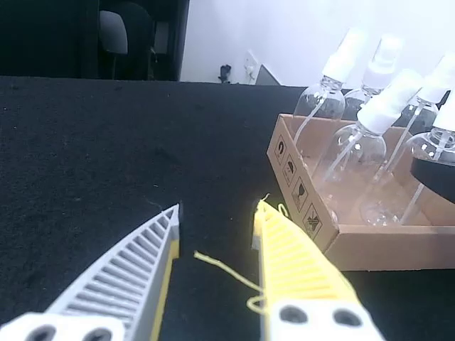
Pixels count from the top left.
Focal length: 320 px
Measured along the camera's axes, the move that sends the cardboard box seen at (x=354, y=245) to where the cap seen at (x=340, y=64) is comes to 0.005 m to the left, 0.140 m up and 0.014 m forward.
The answer for where the cap seen at (x=340, y=64) is vertically in the image relative to the bottle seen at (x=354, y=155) is up.
To be horizontally centred in the photo, the bottle would need to move left.
